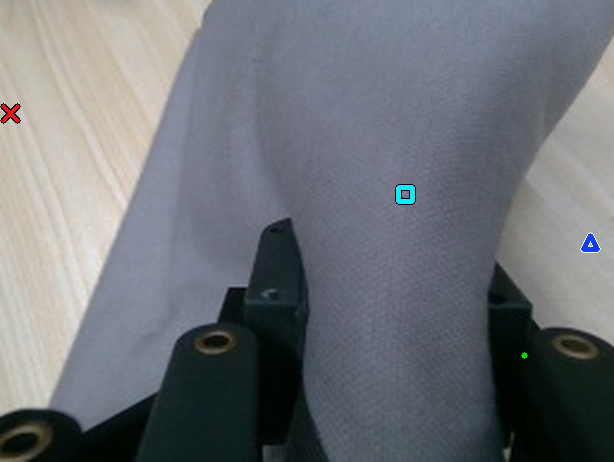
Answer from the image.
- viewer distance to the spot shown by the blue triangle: 167 millimeters
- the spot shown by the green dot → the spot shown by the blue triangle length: 115 millimeters
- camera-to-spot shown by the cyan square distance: 76 millimeters
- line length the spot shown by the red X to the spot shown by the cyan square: 215 millimeters
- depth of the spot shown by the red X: 228 millimeters
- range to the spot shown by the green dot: 71 millimeters
